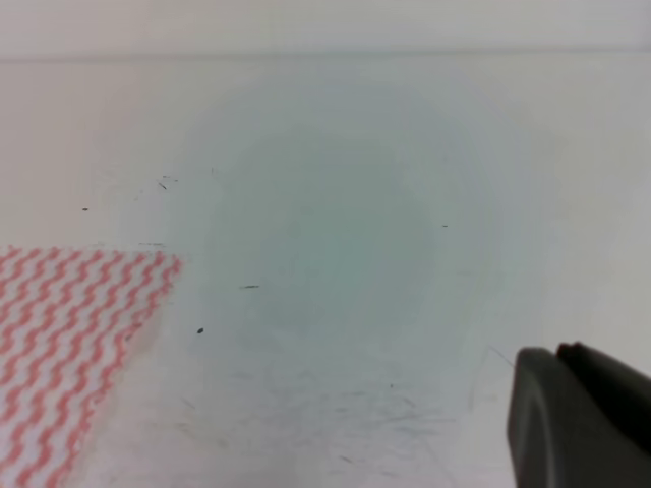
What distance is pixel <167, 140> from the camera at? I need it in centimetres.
48.7 cm.

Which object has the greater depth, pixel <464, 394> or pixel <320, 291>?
Pixel <320, 291>.

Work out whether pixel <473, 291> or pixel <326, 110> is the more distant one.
Pixel <326, 110>.

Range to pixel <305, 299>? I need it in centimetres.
33.5 cm.

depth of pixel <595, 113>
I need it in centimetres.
49.8 cm.

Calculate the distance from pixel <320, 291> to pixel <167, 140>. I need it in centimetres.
21.9 cm.

